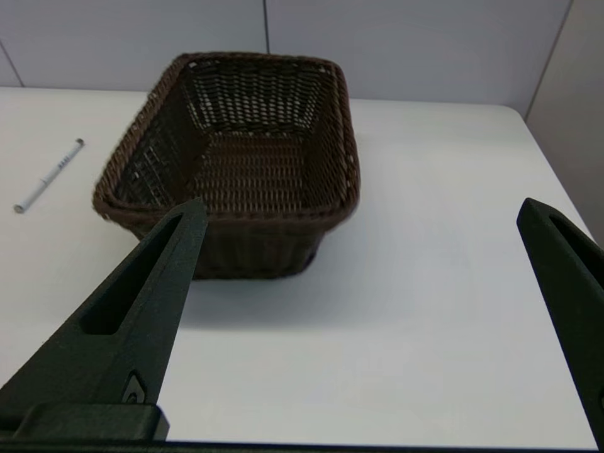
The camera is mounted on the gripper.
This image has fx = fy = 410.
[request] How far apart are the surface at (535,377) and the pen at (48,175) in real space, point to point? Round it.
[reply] Roughly 56 cm.
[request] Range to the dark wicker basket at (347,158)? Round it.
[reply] Roughly 35 cm.
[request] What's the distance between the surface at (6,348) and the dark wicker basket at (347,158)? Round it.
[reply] Roughly 32 cm.
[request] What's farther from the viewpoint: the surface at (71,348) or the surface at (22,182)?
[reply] The surface at (22,182).
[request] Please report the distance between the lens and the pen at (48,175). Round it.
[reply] Roughly 51 cm.
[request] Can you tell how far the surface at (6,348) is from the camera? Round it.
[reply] Roughly 34 cm.
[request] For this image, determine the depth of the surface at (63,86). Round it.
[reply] Roughly 67 cm.
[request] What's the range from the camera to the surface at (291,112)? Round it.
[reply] Roughly 52 cm.
